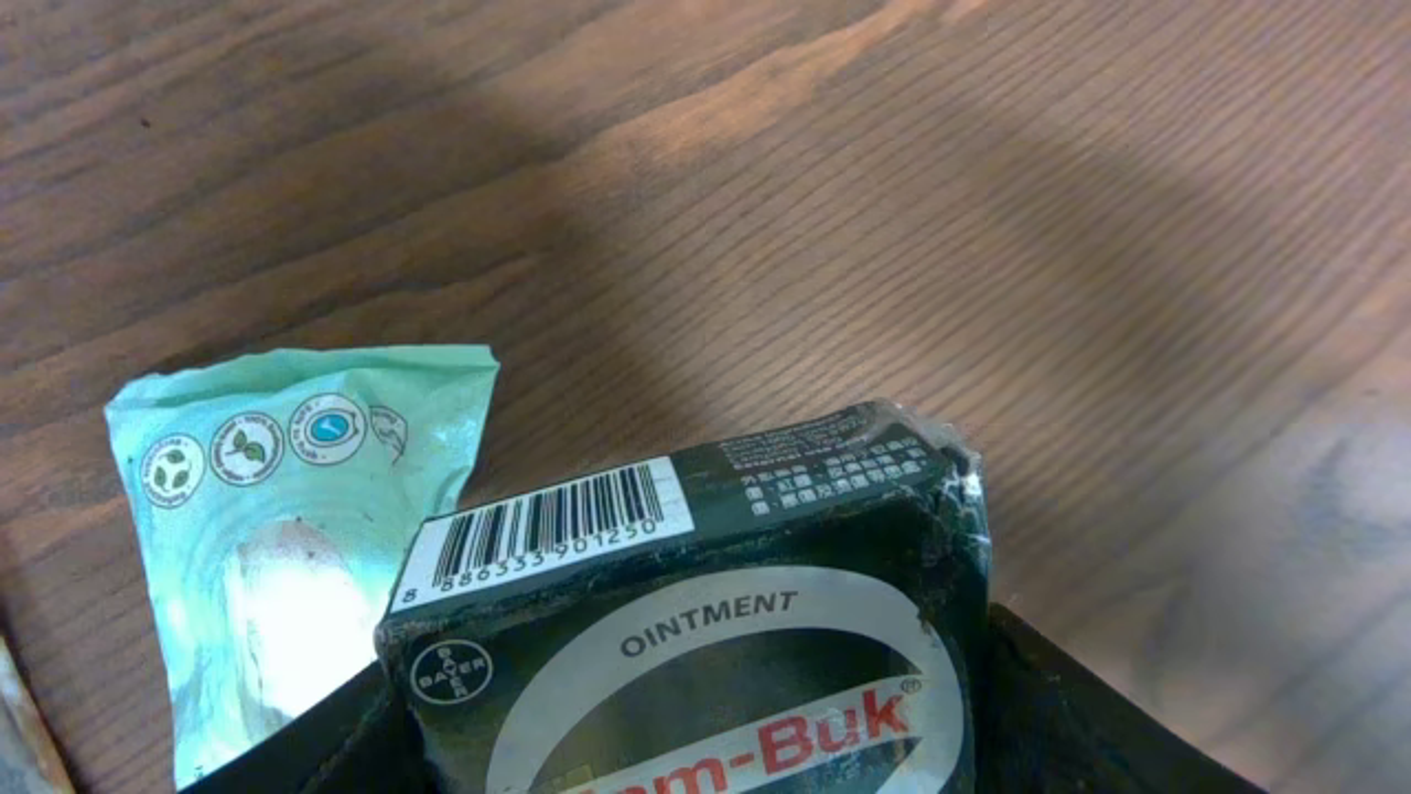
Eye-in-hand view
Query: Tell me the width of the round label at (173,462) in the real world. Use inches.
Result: approximately 0.5 inches
